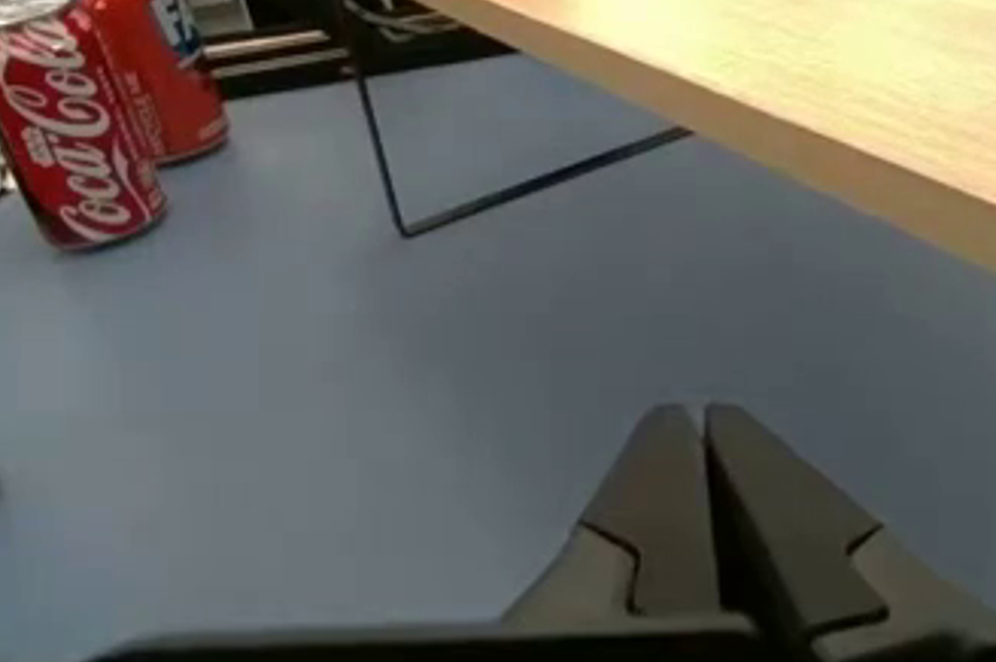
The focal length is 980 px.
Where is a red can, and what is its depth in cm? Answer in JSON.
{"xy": [34, 59], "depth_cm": 49.0}
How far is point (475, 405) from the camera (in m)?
0.376
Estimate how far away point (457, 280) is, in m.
0.465
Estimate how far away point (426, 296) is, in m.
0.458
